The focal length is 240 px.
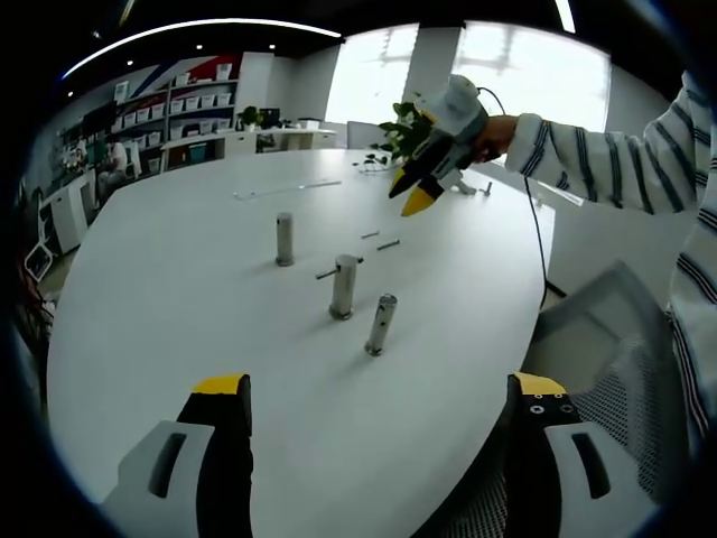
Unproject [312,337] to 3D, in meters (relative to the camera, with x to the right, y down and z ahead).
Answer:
(-0.058, 0.058, 0.208)

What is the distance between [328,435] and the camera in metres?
0.14

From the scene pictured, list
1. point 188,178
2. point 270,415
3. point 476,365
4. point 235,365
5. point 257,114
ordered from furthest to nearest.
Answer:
1. point 257,114
2. point 188,178
3. point 476,365
4. point 235,365
5. point 270,415

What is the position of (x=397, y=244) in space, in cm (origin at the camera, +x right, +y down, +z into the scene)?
(3.6, -4.8, 38.4)

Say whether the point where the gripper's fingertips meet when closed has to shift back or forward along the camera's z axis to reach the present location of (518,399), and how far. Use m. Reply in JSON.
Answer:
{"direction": "back", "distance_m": 0.036}

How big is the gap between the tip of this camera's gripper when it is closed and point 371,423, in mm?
65

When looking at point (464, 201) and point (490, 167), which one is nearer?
point (464, 201)

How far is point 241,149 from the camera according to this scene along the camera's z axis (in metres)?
2.17

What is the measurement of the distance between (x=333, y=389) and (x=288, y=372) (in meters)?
0.04

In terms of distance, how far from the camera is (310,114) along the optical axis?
3.88m

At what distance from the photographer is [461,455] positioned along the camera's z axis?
135 mm

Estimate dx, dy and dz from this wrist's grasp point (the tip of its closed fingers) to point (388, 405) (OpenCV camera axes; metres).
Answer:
(0.007, 0.045, 0.052)

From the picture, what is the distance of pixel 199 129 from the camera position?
10.005 ft

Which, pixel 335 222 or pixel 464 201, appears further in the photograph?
pixel 464 201

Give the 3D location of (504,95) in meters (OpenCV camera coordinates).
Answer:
(1.341, -1.844, 1.655)

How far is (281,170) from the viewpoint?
0.67 metres

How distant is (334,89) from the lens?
3280mm

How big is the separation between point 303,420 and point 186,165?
5.12 meters

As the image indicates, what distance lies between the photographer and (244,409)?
73 millimetres

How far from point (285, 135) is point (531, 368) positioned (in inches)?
158.80

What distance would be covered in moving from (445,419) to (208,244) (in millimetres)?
367

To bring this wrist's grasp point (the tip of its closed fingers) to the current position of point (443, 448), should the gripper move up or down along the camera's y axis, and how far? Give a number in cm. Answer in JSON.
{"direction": "down", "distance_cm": 7.5}

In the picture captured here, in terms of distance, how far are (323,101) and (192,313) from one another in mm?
4780

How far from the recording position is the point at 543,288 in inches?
14.47

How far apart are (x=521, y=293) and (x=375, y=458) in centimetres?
33.3

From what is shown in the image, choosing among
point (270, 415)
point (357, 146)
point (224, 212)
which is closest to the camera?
point (270, 415)

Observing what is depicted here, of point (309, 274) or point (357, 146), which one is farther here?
point (357, 146)
